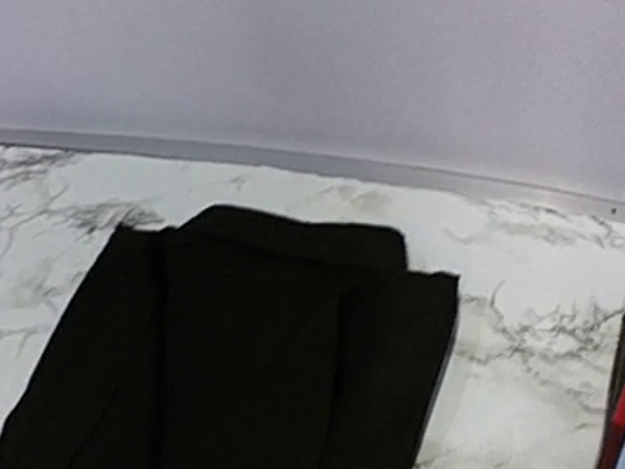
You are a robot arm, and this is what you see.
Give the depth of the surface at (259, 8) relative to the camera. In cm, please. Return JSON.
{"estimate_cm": 40.0}
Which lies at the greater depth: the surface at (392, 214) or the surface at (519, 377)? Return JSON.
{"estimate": "surface at (392, 214)"}
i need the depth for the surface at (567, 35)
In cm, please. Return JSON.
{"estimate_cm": 33.1}
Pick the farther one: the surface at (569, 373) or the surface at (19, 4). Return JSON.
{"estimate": "surface at (19, 4)"}
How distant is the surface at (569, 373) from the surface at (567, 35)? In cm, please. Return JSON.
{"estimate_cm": 19.2}
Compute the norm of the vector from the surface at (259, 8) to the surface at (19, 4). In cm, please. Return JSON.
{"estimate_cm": 23.2}
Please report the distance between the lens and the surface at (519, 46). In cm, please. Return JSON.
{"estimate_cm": 35.1}
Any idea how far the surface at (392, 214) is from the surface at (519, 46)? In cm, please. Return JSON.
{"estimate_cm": 14.6}
